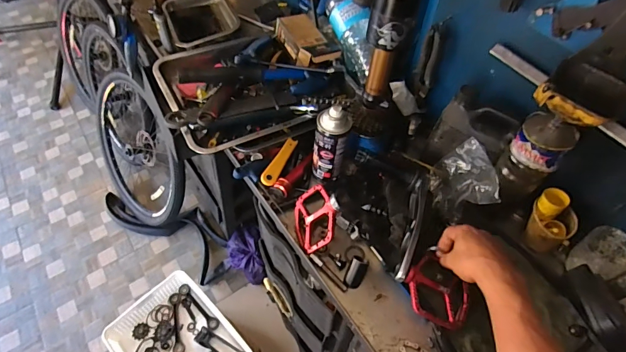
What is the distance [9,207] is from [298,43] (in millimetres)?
1697

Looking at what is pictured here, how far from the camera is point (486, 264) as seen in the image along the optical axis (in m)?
0.50

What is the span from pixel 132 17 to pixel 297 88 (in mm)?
664

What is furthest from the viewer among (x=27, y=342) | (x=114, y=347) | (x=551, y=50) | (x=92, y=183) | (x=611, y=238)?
(x=92, y=183)

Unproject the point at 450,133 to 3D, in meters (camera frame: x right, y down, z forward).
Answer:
(0.255, -0.079, 0.699)

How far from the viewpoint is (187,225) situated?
65.74 inches

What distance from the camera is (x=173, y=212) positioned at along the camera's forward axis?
1.43m

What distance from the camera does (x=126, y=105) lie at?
169.5 cm

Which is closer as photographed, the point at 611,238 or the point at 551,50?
the point at 551,50

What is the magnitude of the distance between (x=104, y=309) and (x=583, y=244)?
1.55m

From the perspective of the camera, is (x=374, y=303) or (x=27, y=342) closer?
(x=374, y=303)

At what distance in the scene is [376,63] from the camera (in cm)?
50.0

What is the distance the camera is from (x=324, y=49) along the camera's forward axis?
81.1cm

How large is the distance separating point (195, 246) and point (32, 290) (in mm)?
648

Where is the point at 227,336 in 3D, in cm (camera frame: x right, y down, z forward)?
(-23.1, 43.3, 100.3)

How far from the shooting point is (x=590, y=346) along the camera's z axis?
599mm

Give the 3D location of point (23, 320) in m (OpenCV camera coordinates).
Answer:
(-1.109, 0.555, 1.403)

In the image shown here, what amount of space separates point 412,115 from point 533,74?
0.942 feet

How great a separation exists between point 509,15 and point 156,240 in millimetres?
1531

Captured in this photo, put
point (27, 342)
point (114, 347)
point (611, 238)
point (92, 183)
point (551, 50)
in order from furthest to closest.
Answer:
point (92, 183)
point (27, 342)
point (114, 347)
point (611, 238)
point (551, 50)

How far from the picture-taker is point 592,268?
608mm

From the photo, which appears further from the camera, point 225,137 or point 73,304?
point 73,304

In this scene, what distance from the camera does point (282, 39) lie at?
875 mm
